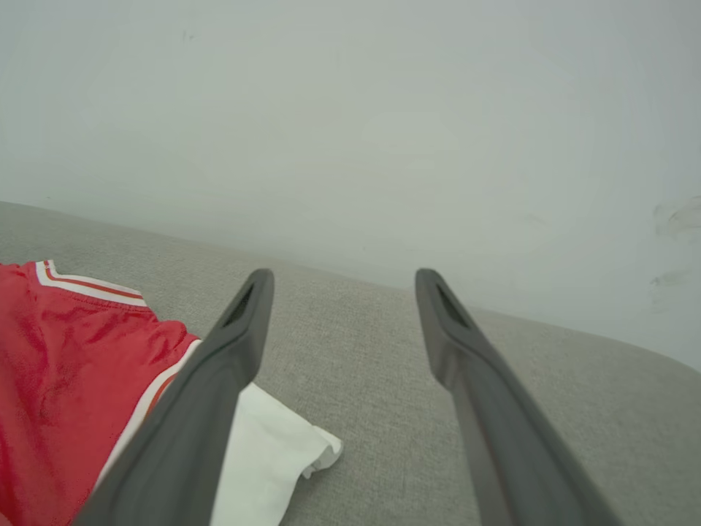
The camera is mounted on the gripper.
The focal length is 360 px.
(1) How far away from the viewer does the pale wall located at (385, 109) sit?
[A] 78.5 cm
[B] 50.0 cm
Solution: B
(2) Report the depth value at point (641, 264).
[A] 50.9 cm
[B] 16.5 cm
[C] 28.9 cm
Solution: A
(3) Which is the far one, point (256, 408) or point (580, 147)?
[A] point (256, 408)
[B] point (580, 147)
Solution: B
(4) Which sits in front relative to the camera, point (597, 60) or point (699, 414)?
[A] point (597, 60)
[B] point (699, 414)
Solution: B
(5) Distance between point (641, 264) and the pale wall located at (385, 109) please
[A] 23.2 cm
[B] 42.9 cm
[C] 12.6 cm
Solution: B
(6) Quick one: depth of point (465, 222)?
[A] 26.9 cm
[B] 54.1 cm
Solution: B
